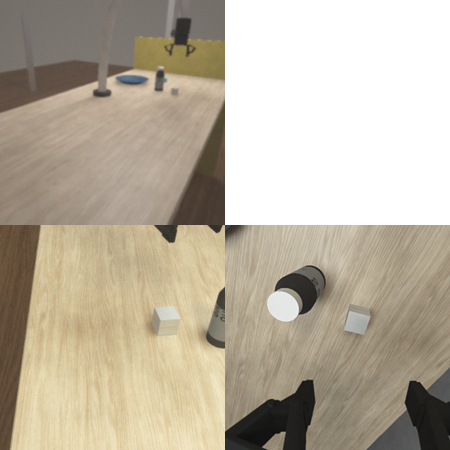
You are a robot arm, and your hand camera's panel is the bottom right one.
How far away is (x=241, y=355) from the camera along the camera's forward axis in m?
0.357

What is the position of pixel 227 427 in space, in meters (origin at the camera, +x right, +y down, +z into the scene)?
(-0.309, 0.252, 0.493)

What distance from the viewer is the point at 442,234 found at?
0.218 meters

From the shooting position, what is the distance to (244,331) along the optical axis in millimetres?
326

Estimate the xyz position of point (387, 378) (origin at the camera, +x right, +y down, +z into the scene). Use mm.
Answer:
(110, 88, 355)

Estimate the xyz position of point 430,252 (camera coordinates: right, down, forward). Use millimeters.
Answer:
(134, -122, 230)

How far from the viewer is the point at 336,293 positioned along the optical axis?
273mm

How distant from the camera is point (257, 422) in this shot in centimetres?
9.5

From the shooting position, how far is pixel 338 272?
25.6 centimetres

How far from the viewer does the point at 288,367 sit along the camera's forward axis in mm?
362

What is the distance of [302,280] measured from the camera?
0.599 feet

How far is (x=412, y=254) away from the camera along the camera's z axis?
23.4cm
